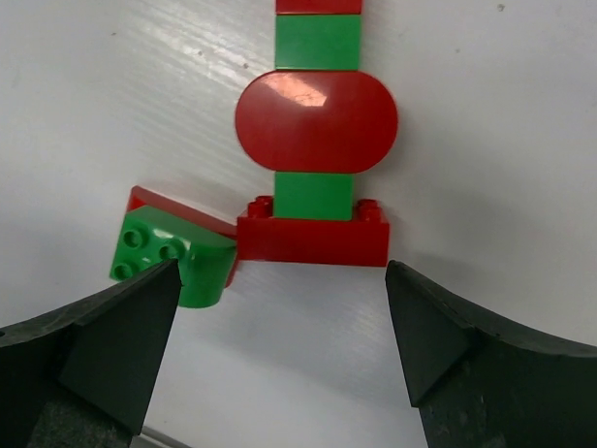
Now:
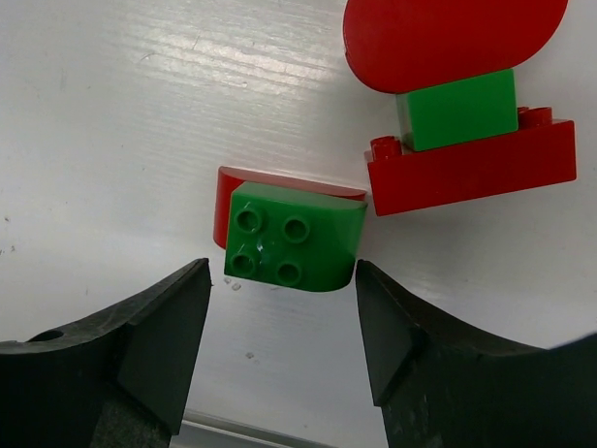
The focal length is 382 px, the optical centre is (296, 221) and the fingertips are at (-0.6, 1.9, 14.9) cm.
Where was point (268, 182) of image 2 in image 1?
[166, 209]
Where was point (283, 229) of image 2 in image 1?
[157, 251]
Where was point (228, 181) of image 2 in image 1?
[133, 201]
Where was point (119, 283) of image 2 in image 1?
[25, 259]
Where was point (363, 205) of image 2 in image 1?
[234, 247]
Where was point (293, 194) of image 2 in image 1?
[179, 224]
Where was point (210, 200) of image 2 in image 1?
[120, 210]
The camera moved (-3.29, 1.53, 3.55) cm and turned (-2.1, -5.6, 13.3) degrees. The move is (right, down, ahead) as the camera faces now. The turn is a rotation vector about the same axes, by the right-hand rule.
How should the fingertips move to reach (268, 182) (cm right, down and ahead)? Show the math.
Match in image 1: (166, 209)
Lens distortion: small
Without the rotation = (166, 209) rotated by (2.1, 5.6, -13.3) degrees = (205, 221)
Parallax in x = 205 − 268 = -63 px
Pixels from centre = 205 − 296 = -91 px
Depth = (focal length × move right − pixels from centre × move ahead) / parallax = (382 × (-3.29) − (-91) × 3.55) / (-63) = (-1256.78 − (-323.05)) / (-63) = -933.73 / (-63) = 14.8 cm
Right of the camera = (x − centre x) × depth / focal length = (268 − 296) × 14.8 / 382 = -1.1 cm
Down from the camera = (y − centre y) × depth / focal length = (182 − 221) × 14.8 / 382 = -1.5 cm
Offset = (right, down, depth) − fingertips = (-1.1, -1.5, 14.8) − (-0.6, 1.9, 14.9) = (-0.5, -3.4, -0.1) cm
If I closed now, would that point be between the fingertips? no
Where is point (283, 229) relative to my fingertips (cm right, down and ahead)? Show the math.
Match in image 1: (157, 251)
Lens distortion: small
Without the rotation = (157, 251) rotated by (2.1, 5.6, -13.3) degrees = (207, 262)
Parallax in x = 207 − 283 = -76 px
Pixels from centre = 207 − 296 = -89 px
Depth = (focal length × move right − pixels from centre × move ahead) / parallax = (382 × (-3.29) − (-89) × 3.55) / (-76) = (-1256.78 − (-315.95)) / (-76) = -940.83 / (-76) = 12.4 cm
Right of the camera = (x − centre x) × depth / focal length = (283 − 296) × 12.4 / 382 = -0.4 cm
Down from the camera = (y − centre y) × depth / focal length = (229 − 221) × 12.4 / 382 = 0.3 cm
Offset = (right, down, depth) − fingertips = (-0.4, 0.3, 12.4) − (-0.6, 1.9, 14.9) = (0.2, -1.6, -2.5) cm
If I closed now, would that point be between the fingertips? no
